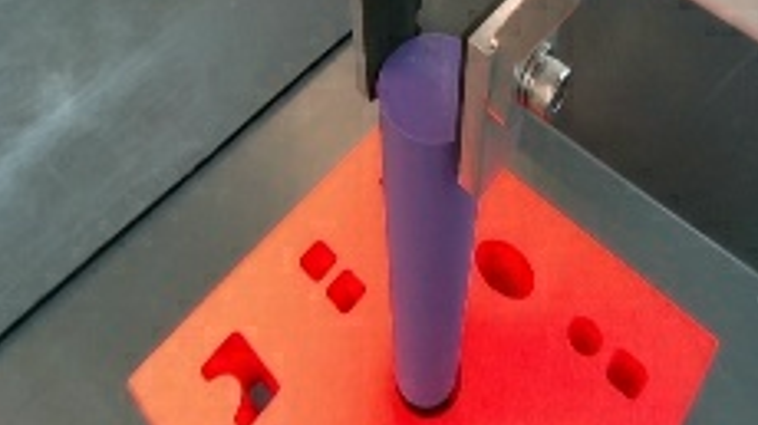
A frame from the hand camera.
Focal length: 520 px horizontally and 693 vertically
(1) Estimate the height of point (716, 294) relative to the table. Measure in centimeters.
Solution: 0.0
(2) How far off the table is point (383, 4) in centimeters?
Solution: 22.0
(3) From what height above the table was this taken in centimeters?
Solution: 30.1
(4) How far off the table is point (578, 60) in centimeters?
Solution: 4.8
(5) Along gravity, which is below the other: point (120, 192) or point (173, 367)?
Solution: point (120, 192)
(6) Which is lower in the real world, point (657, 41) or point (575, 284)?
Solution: point (575, 284)
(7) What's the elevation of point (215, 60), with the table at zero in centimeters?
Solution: 3.2
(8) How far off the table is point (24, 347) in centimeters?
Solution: 0.0
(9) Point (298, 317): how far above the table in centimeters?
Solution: 4.9
